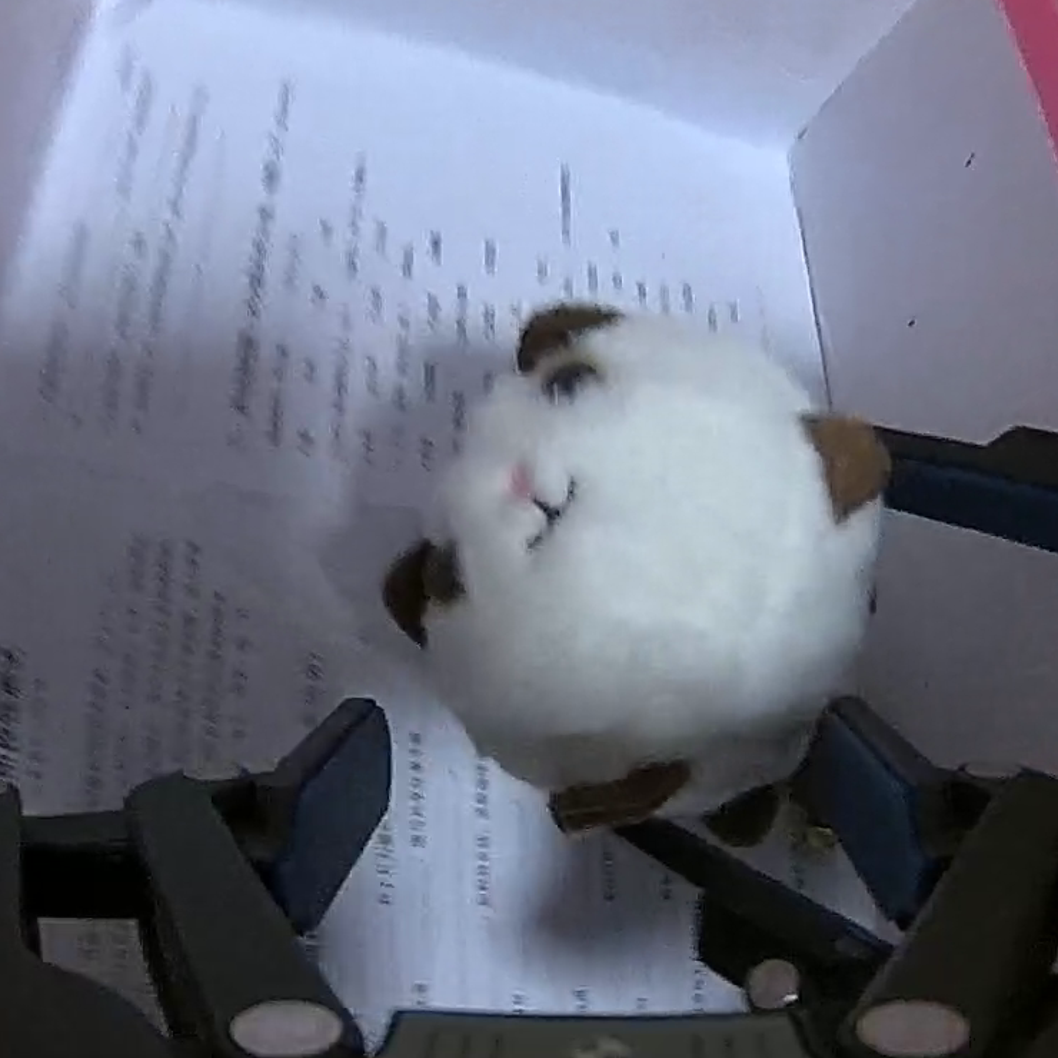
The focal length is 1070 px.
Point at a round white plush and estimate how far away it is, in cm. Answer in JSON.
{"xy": [654, 564], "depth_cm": 13.7}
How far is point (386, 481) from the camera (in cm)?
21.5
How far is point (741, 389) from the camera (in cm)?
15.3
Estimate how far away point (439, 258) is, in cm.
24.0
